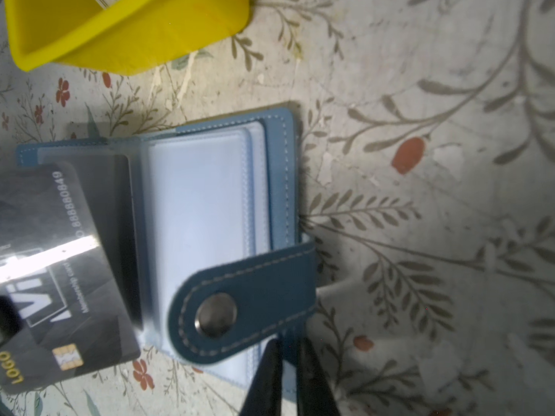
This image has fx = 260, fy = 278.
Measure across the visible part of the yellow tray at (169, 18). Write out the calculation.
True size: about 9.0 cm
Opposite edges: (7, 28), (241, 28)
Size in pixels = 241 - 7 = 234 px
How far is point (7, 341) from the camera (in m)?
0.093
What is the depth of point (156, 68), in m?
0.123
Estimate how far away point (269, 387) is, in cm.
7.1
